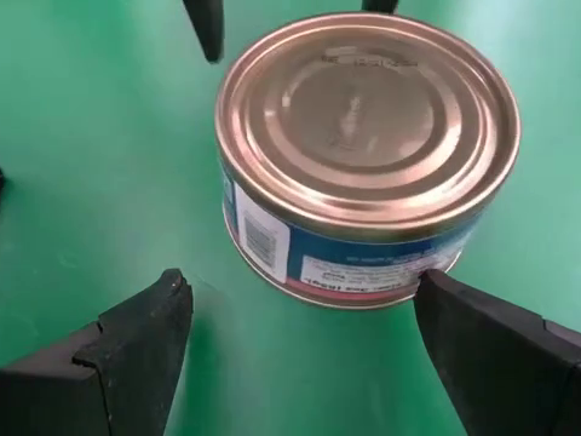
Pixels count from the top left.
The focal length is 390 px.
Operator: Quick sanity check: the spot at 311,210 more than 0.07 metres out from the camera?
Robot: yes
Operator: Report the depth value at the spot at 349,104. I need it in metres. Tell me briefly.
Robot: The spot at 349,104 is at a depth of 0.099 metres.
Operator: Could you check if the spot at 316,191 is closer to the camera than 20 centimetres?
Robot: yes
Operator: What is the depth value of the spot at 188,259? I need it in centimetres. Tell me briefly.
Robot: The estimated depth of the spot at 188,259 from the camera is 12.6 centimetres.
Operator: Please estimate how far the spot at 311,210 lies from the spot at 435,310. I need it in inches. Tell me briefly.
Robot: The estimated distance from the spot at 435,310 to the spot at 311,210 is 1.6 inches.
